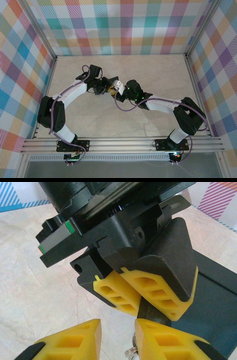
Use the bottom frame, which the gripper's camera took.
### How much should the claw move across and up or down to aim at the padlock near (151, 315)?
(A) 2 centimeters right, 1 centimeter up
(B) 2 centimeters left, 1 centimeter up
(A) 2 centimeters right, 1 centimeter up

